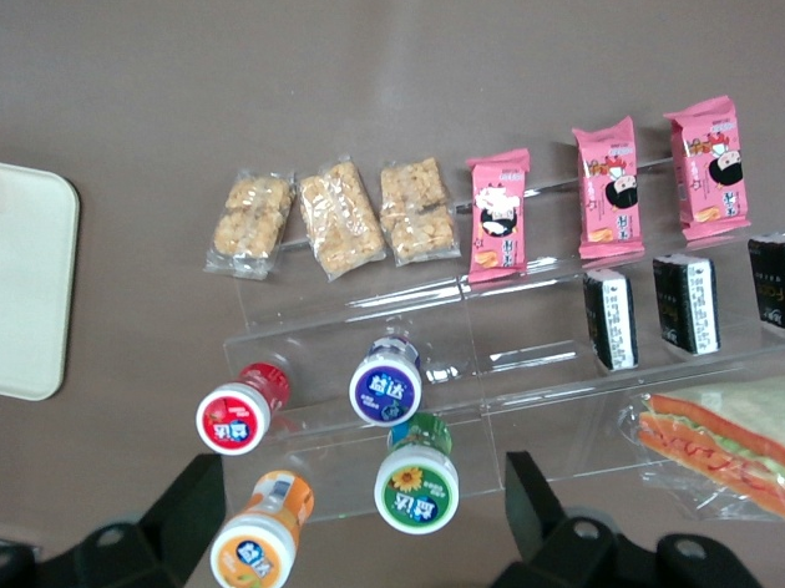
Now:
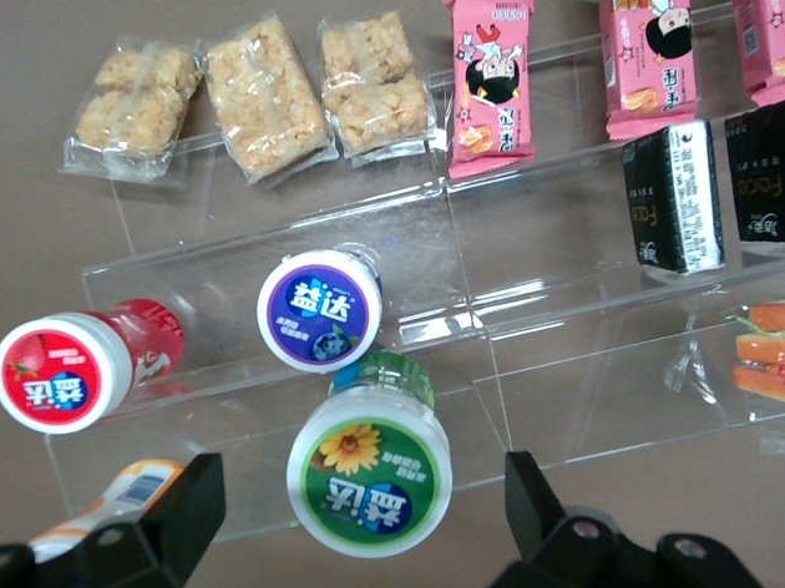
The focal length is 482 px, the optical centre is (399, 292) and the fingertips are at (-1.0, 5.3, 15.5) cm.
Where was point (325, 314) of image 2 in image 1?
[389, 394]
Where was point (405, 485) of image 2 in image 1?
[434, 498]
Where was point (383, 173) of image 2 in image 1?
[420, 269]
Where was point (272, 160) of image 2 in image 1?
[345, 265]
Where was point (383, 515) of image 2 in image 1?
[422, 512]
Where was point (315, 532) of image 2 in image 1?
[388, 519]
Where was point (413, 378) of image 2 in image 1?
[439, 432]
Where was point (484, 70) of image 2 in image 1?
[492, 214]
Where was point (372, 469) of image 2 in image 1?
[418, 489]
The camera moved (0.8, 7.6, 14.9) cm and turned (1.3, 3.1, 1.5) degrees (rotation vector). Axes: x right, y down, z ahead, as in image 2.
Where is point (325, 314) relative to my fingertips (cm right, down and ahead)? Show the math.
Same point in image 1: (389, 394)
Lens distortion: small
Corrected for the turn = (389, 394) rotated by (-1.3, -3.1, -1.5) degrees = (366, 406)
Parallax in y = 406 - 314 = 92 px
Pixels from centre = 406 - 292 = 114 px
Depth = (focal length × move down - pixels from centre × move ahead) / parallax = (482 × 7.6 - 114 × 14.9) / 92 = (3663.2 - 1698.6) / 92 = 1964.6 / 92 = 21.4 cm
Right of the camera = (x - centre x) × depth / focal length = (325 - 399) × 21.4 / 482 = -3.3 cm
Down from the camera = (y - centre y) × depth / focal length = (314 - 292) × 21.4 / 482 = 1.0 cm
From the fingertips = (right, down, depth) - fingertips = (-3.3, 1.0, 21.4) - (-1.0, 5.3, 15.5) = (-2.3, -4.3, 5.9) cm
Would closing now pinch that exact spot? no
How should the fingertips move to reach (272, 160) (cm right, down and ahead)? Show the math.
Same point in image 1: (345, 265)
Lens distortion: small
Corrected for the turn = (345, 265) rotated by (-1.3, -3.1, -1.5) degrees = (318, 278)
Parallax in y = 278 - 160 = 118 px
Pixels from centre = 278 - 292 = -14 px
Depth = (focal length × move down - pixels from centre × move ahead) / parallax = (482 × 7.6 - (-14) × 14.9) / 118 = (3663.2 - (-208.6)) / 118 = 3871.8 / 118 = 32.8 cm
Right of the camera = (x - centre x) × depth / focal length = (272 - 399) × 32.8 / 482 = -8.6 cm
Down from the camera = (y - centre y) × depth / focal length = (160 - 292) × 32.8 / 482 = -9.0 cm
From the fingertips = (right, down, depth) - fingertips = (-8.6, -9.0, 32.8) - (-1.0, 5.3, 15.5) = (-7.6, -14.3, 17.3) cm
Would closing now pinch that exact spot? no
